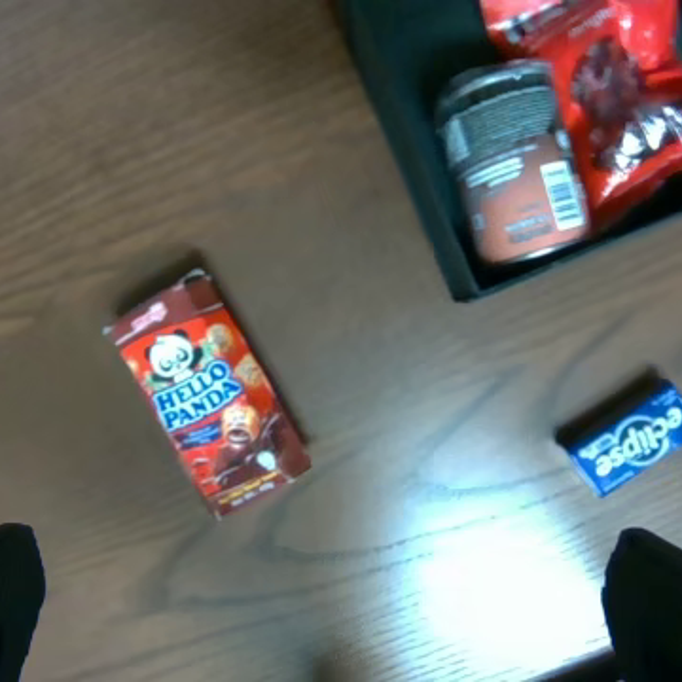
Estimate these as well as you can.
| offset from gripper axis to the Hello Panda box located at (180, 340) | 8 cm to the left / 10 cm down. |
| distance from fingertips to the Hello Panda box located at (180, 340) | 30 cm. |
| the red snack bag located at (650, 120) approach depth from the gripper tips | 29 cm. |
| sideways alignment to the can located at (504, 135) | 10 cm to the right. |
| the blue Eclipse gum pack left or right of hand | Right. |
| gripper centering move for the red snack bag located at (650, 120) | 19 cm to the right / 3 cm up. |
